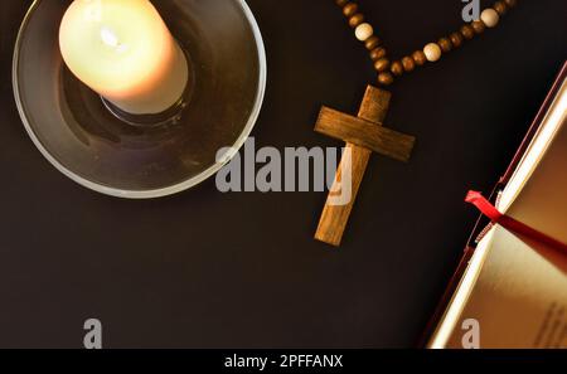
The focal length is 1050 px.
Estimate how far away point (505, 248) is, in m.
0.57
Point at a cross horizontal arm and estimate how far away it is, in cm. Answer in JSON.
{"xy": [366, 134], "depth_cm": 59.8}
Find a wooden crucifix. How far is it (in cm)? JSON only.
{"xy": [358, 155], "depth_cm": 59.9}
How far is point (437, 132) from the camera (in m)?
0.60
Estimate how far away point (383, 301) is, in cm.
60.9
